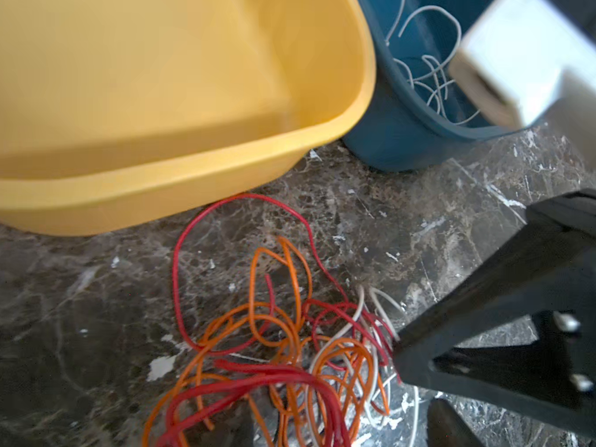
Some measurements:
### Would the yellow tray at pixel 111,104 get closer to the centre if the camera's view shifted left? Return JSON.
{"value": "yes"}

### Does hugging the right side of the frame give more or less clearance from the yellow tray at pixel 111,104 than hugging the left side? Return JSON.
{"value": "more"}

